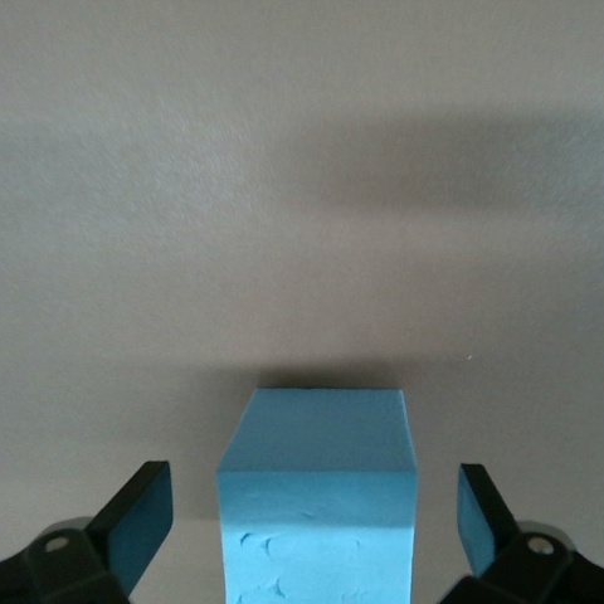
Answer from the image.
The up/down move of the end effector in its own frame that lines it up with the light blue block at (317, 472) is 1.6 centimeters up.
